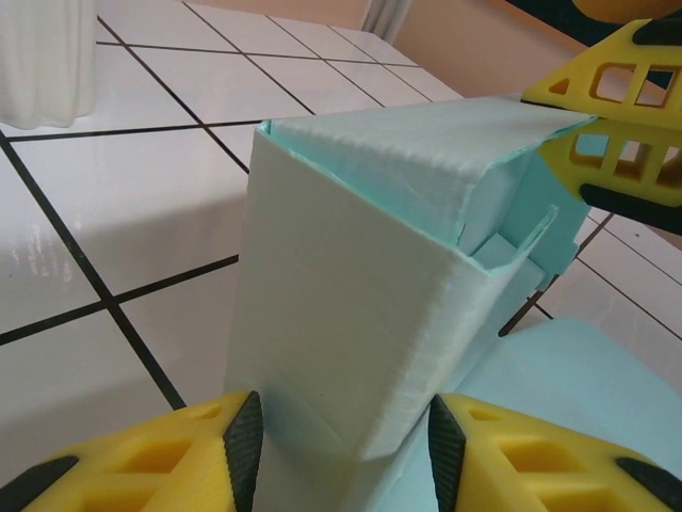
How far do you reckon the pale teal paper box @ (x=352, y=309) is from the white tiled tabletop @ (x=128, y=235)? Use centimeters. ~13.7 centimeters
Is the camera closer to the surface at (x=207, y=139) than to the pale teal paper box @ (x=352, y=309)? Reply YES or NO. NO.
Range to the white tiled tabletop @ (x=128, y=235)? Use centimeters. It's 17.1 centimeters away.
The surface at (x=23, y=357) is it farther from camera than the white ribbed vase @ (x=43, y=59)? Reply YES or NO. NO.
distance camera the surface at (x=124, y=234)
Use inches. Estimated at 6.7 inches.
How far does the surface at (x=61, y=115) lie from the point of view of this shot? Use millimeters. Somewhere near 198 millimeters.
